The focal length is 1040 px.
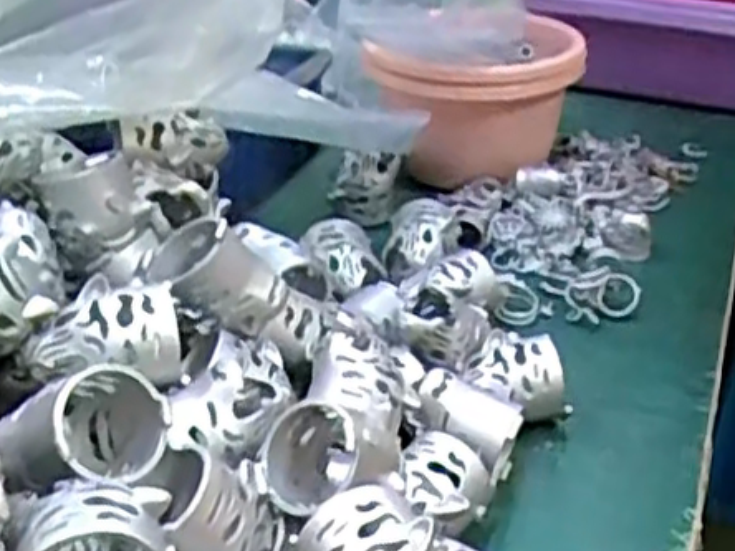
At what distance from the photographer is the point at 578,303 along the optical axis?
21.89 inches

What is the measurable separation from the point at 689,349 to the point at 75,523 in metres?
0.343

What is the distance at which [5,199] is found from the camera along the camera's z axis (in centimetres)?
43.2

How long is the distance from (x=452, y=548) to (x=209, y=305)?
5.61 inches

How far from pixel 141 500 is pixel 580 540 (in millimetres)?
186

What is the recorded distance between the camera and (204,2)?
1.535 feet

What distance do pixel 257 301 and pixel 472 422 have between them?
102 mm

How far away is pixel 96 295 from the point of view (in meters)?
0.387

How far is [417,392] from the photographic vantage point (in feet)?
1.430

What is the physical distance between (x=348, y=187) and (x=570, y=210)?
0.140 meters

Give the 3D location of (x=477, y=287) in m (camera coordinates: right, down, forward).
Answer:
(0.057, 0.006, 0.538)

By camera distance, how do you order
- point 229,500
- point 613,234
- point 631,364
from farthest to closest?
point 613,234
point 631,364
point 229,500

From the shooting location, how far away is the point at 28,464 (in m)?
0.337

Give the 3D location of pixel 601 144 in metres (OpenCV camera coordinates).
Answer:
(0.165, -0.092, 0.722)

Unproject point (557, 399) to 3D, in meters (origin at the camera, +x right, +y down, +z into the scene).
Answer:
(0.085, 0.056, 0.462)

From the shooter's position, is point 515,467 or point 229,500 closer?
point 229,500

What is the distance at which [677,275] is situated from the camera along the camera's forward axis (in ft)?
1.954

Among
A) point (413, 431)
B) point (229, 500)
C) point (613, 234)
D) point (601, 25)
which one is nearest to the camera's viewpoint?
point (229, 500)

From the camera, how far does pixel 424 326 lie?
473mm

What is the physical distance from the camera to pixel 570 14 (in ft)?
2.597

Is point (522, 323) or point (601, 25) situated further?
point (601, 25)

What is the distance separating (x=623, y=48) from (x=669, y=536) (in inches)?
18.07

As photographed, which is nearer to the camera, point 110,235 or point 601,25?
point 110,235
